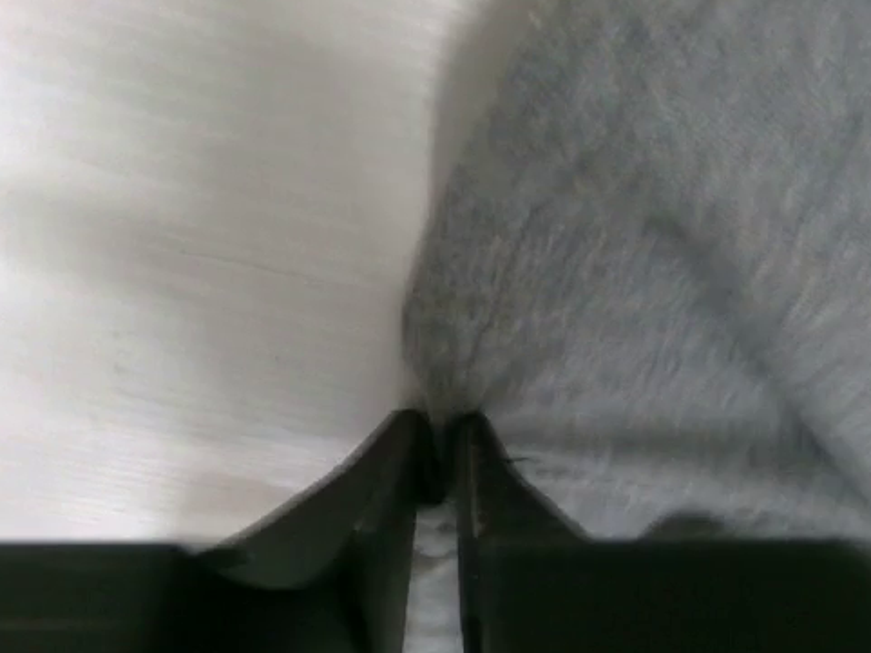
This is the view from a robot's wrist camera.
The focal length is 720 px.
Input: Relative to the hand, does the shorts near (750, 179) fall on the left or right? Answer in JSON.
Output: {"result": "right"}
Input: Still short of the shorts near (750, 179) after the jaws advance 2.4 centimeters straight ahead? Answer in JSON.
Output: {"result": false}
